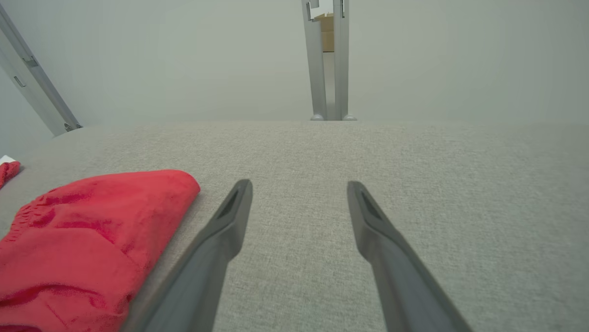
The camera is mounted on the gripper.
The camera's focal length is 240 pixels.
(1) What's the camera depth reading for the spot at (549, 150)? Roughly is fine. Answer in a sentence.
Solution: I'd estimate 24 centimeters.
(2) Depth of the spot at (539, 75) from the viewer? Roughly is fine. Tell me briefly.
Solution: 49 centimeters or so.
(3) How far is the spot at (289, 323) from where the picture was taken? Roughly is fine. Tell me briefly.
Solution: Somewhere near 14 centimeters.
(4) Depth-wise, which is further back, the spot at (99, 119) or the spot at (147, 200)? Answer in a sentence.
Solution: The spot at (99, 119) is the farther one.
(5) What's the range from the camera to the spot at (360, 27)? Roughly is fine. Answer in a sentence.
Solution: That's 52 centimeters.
